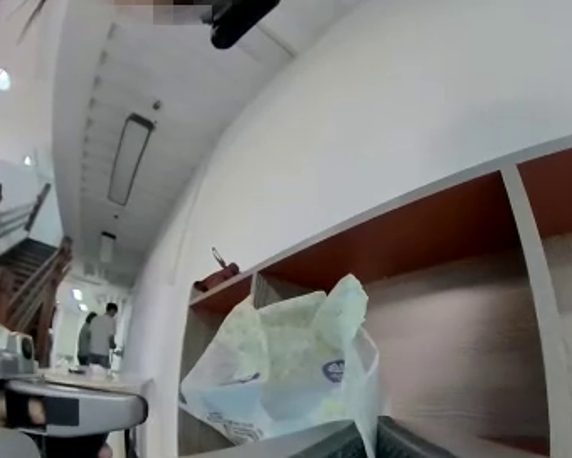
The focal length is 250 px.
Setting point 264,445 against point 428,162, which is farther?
point 428,162

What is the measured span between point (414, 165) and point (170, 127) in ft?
8.43

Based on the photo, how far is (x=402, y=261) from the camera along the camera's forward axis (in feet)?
0.94

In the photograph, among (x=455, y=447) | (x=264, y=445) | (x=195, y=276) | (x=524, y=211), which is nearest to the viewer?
(x=455, y=447)

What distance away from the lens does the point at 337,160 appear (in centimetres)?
58.9

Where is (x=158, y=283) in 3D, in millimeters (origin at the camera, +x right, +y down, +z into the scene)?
(-1075, 410, 2130)

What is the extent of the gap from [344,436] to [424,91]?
0.59m

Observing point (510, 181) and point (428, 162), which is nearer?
point (510, 181)

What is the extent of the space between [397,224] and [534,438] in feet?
0.84

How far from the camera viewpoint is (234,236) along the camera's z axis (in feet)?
3.01

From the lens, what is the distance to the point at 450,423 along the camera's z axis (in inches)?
7.13

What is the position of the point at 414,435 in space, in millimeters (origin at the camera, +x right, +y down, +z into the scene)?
(42, 74, 64)

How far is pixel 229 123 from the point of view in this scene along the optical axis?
7.720ft

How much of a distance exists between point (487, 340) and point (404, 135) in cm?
38.9

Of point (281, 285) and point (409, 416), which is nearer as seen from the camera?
point (409, 416)

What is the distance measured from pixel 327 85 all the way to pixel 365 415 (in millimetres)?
1014

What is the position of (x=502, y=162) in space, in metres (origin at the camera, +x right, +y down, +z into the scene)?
(0.146, -0.057, 0.139)

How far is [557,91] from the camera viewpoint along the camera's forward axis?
23.0cm

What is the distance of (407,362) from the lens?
0.841 ft

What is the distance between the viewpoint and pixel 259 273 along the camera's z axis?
1.166 feet

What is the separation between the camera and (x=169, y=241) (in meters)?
2.43

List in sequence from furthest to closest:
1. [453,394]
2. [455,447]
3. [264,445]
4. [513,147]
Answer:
[513,147] → [453,394] → [264,445] → [455,447]

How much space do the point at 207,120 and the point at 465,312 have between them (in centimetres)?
254.1
